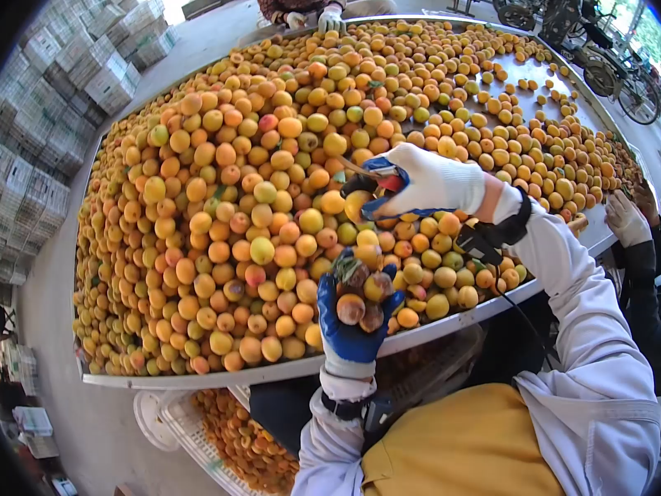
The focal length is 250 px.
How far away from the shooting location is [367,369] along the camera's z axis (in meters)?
0.320

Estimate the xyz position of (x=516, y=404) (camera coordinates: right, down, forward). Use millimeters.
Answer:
(217, 185, 194)

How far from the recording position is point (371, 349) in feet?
1.053

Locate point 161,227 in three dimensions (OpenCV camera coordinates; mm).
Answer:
(-323, -40, 403)

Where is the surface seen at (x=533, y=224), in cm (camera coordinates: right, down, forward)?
(23.3, -2.7, 22.3)

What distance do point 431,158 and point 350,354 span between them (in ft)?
0.852

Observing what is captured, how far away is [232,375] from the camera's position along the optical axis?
1.299ft

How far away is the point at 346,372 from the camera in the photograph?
30.5cm

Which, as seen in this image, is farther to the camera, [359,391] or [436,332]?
[436,332]

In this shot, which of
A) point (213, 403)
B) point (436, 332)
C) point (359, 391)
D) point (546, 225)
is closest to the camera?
point (546, 225)

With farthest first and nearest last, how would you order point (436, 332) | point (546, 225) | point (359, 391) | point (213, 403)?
point (213, 403) > point (436, 332) > point (359, 391) > point (546, 225)

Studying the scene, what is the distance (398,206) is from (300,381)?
1.097ft

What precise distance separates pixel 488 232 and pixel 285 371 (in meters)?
0.376

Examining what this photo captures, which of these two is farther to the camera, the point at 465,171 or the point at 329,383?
the point at 329,383

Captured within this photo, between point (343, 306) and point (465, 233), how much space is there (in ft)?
0.582

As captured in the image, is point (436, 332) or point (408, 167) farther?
point (436, 332)

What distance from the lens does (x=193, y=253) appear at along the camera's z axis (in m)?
0.443

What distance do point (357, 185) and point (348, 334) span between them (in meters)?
0.188

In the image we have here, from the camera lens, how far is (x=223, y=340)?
402 millimetres

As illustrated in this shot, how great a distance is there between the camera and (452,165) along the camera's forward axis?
234 mm

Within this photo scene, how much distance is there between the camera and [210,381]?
15.85 inches

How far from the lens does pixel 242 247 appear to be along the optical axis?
0.428 metres

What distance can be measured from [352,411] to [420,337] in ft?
0.532
